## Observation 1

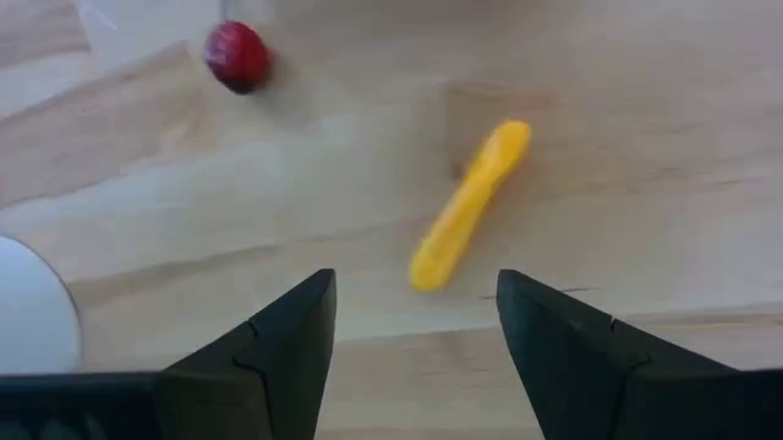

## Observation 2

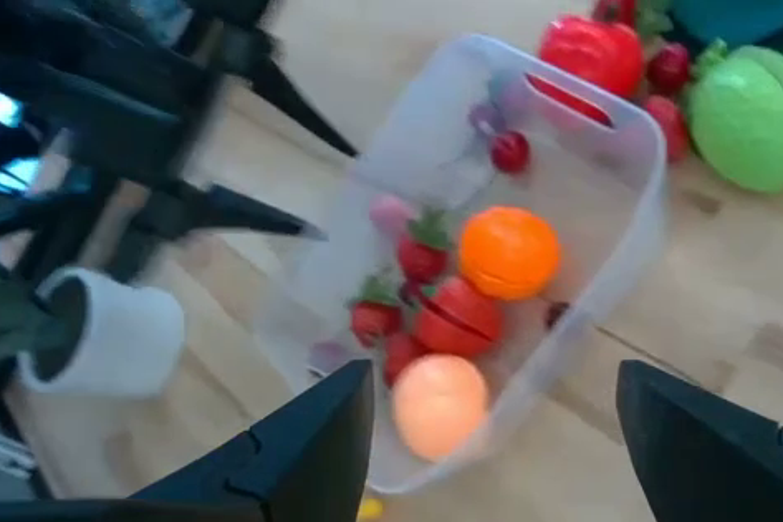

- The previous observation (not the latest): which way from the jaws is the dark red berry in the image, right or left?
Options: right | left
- left
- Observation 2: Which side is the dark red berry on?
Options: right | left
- right
